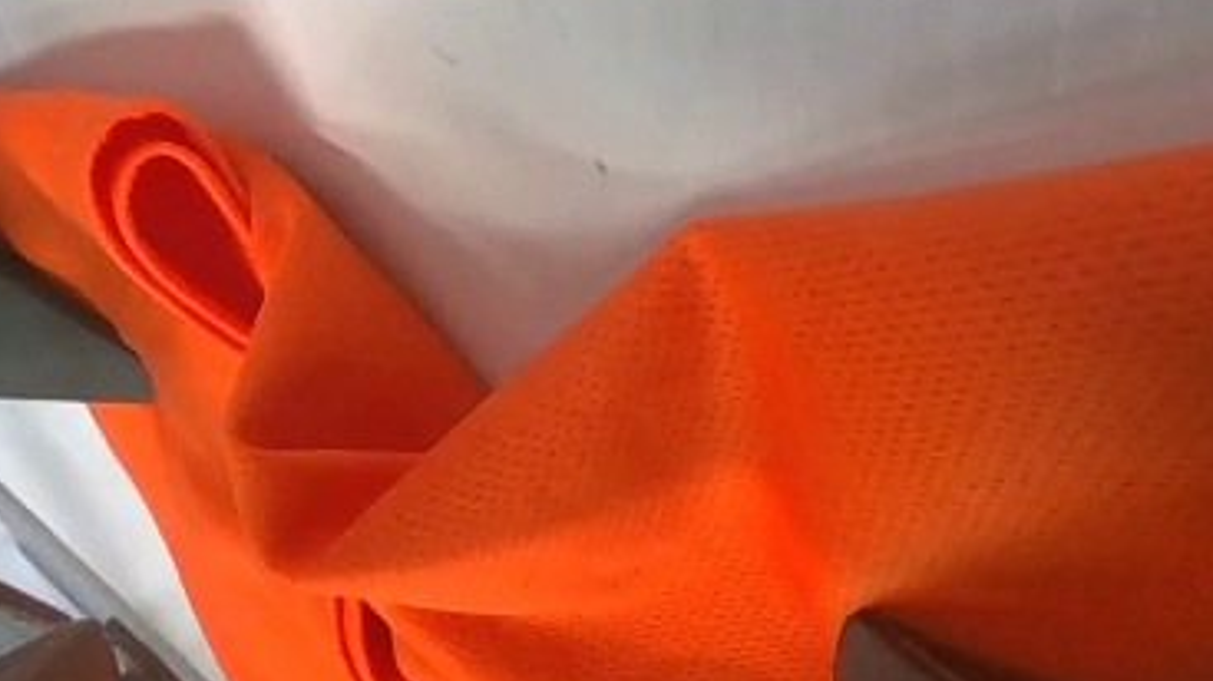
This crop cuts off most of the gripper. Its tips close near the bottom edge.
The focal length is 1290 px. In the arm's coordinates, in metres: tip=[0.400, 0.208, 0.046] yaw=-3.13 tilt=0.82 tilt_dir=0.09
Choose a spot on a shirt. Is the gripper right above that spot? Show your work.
Shirt: pixel (907, 517)
Going straight down, the gripper lands at: (520, 578)
Gap right in the image ≈ 0.033 m
Gap up in the image ≈ 0.034 m
Image right, in the arm's axes = (cos(yaw), sin(yaw)) = (cos(-3.13), sin(-3.13)) = (-1.000, -0.012)
Image up, in the arm's axes = (-sin(yaw), cos(yaw)) = (0.012, -1.000)
Move = gap right · image right + gap up · image up = 0.033 · (-1.000, -0.012) + 0.034 · (0.012, -1.000) = (-0.033, -0.034) m
New position = tip + move = (0.400, 0.208) + (-0.033, -0.034) = (0.367, 0.174) m
Length of the move = √((-0.033)² + (-0.034)²) = 0.047 m
Lined up (within 0.02 m)? 0.047 ≥ 0.02, so no
